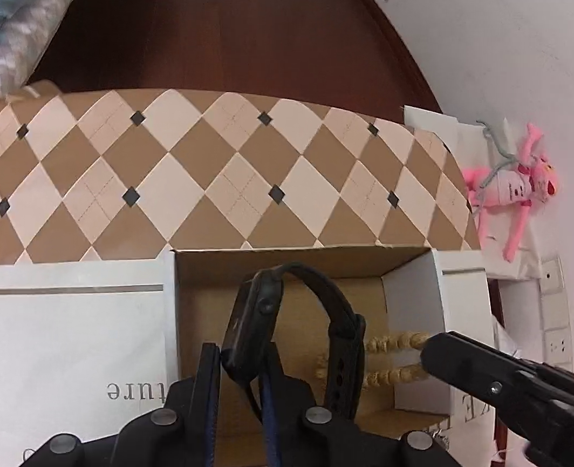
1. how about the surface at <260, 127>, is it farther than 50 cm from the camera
No.
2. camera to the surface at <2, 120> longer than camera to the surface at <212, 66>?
No.
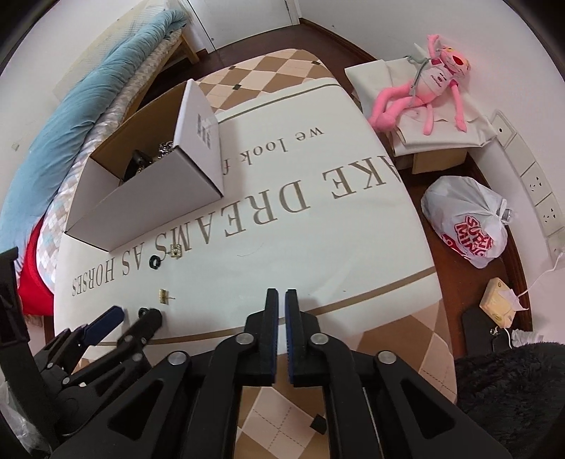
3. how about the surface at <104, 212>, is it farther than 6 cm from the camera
Yes.
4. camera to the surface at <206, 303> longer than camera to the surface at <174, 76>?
No.
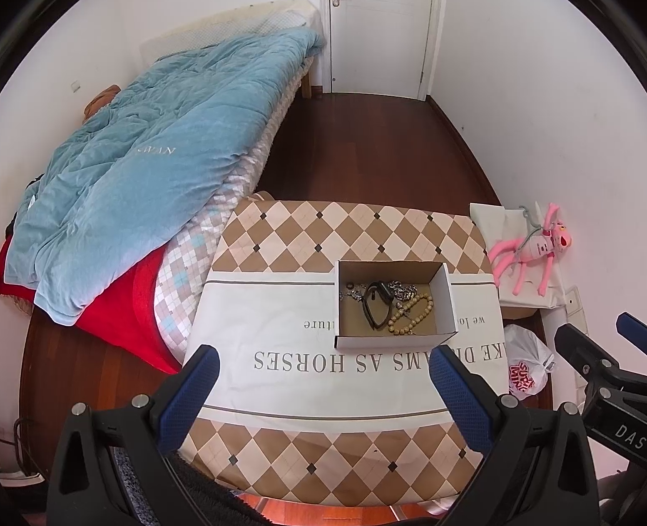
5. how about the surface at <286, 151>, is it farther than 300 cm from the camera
No.
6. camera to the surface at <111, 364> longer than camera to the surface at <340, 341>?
Yes.
